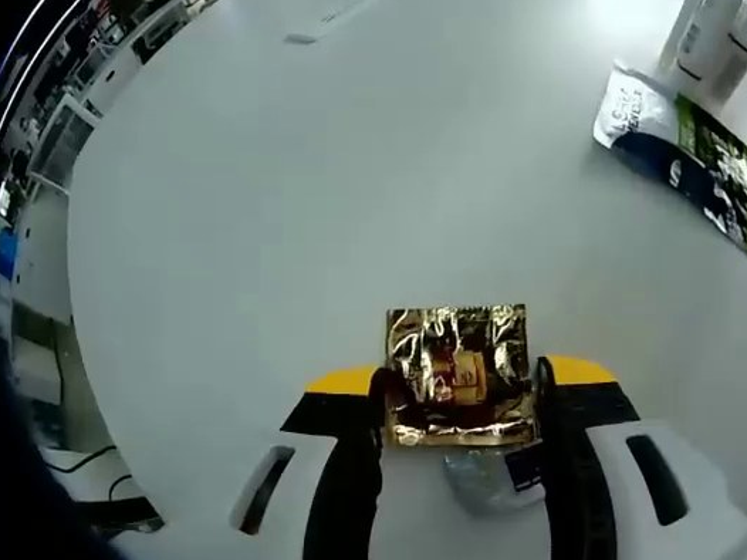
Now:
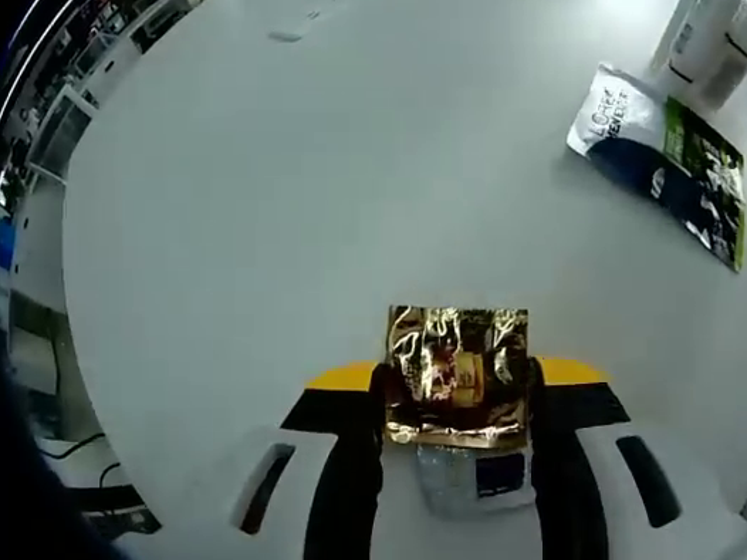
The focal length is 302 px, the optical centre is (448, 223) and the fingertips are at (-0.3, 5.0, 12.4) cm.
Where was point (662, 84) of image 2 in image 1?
[672, 82]
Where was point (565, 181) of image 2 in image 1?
[591, 173]
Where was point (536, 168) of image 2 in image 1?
[555, 163]
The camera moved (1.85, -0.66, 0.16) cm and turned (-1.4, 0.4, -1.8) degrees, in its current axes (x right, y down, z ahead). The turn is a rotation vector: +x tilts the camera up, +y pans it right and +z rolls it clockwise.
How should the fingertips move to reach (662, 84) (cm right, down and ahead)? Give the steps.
Same point in image 1: (672, 82)
Lens distortion: too large to triangulate
Depth by eye ~ 18.3 cm
Right of the camera ~ 17.7 cm
Down from the camera ~ -11.4 cm
Offset = (right, down, depth) - fingertips = (17.7, -11.4, 18.3) - (-0.3, 5.0, 12.4) = (18.0, -16.4, 5.9) cm
Would the fingertips close on that exact spot? no
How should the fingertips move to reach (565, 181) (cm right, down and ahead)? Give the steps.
Same point in image 1: (591, 173)
Lens distortion: too large to triangulate
Depth by eye ~ 15.7 cm
Right of the camera ~ 6.5 cm
Down from the camera ~ -2.3 cm
Offset = (right, down, depth) - fingertips = (6.5, -2.3, 15.7) - (-0.3, 5.0, 12.4) = (6.8, -7.3, 3.3) cm
Would the fingertips close on that exact spot? no
